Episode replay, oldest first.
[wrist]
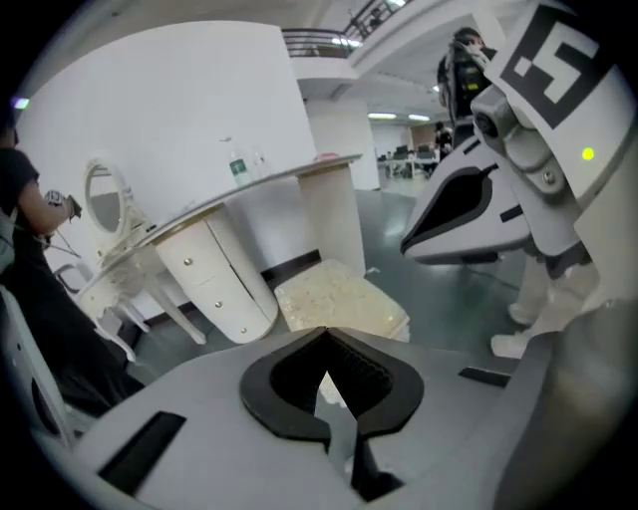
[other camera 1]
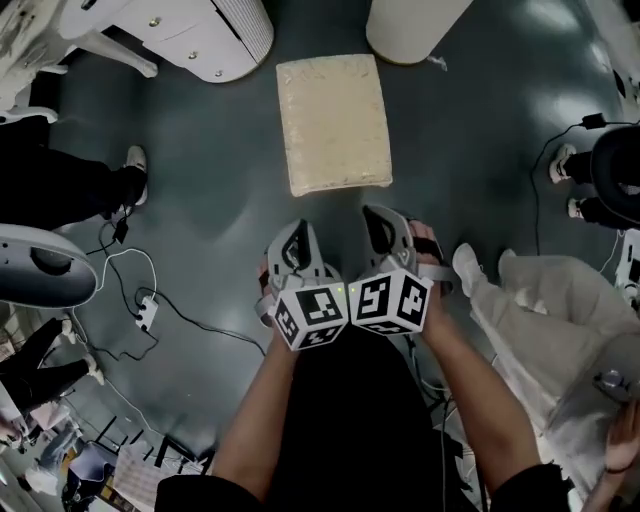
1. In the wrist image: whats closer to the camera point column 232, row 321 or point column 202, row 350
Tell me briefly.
The closer one is point column 232, row 321.
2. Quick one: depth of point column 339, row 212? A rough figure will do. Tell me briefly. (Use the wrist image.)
Point column 339, row 212 sits about 720 mm away.
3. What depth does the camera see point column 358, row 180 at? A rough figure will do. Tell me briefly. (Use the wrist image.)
I'd estimate 3966 mm.
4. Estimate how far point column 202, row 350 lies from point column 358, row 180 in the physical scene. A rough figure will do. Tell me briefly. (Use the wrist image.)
approx 4583 mm
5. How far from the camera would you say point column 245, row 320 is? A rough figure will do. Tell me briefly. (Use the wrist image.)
657 mm from the camera.
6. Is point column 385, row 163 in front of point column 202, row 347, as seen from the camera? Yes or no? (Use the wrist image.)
No
